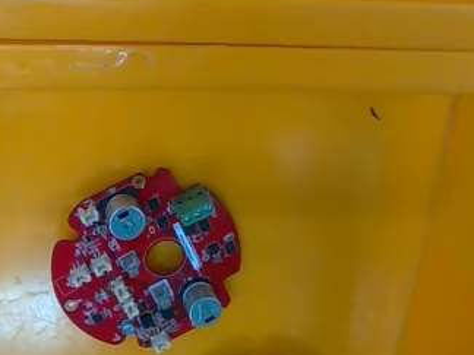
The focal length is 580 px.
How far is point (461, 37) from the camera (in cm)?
18.9
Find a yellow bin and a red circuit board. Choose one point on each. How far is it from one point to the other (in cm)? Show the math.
Yellow bin: pixel (357, 51), depth ≈ 18.9 cm
Red circuit board: pixel (101, 285), depth ≈ 27.3 cm
Difference across the image ≈ 13.6 cm
Depth difference = 27.3 - 18.9 = 8.4 cm
Total distance = sqrt(difference across the image^2 + depth difference^2) = sqrt(13.6^2 + 8.4^2) = 16.0 cm
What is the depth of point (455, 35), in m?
0.19
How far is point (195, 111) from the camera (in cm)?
25.9
